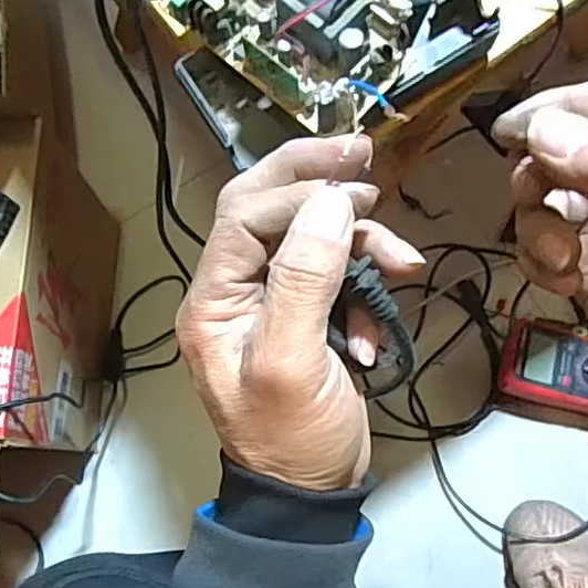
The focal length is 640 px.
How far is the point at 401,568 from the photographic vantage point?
30.63 inches

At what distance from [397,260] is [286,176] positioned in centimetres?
5.3

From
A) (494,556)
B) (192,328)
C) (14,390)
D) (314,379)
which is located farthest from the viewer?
(494,556)

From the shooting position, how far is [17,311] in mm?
586

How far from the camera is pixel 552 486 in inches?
31.33

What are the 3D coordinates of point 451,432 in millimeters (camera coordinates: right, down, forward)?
(200, 180, 819)

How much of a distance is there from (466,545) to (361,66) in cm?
67.5

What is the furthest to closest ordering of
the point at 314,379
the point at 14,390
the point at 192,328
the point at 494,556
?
the point at 494,556 > the point at 14,390 > the point at 192,328 > the point at 314,379

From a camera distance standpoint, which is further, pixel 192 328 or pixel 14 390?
pixel 14 390

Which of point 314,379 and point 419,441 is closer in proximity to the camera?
point 314,379

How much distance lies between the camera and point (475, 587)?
0.772 meters

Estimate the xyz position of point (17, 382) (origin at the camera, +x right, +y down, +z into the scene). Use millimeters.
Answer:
(-260, 84, 583)

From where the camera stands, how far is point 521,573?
739mm

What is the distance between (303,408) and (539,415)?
690 millimetres

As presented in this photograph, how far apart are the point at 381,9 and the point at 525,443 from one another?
668 millimetres

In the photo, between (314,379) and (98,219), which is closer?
(314,379)

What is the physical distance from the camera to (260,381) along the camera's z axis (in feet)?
0.702

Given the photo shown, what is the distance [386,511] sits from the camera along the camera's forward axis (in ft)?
2.602

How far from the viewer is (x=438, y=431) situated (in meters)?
0.814

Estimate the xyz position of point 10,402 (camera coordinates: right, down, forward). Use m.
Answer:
(-0.261, 0.101, 0.569)

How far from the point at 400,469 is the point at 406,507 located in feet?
0.161

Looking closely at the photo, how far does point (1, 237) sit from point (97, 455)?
347 millimetres

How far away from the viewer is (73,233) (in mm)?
717
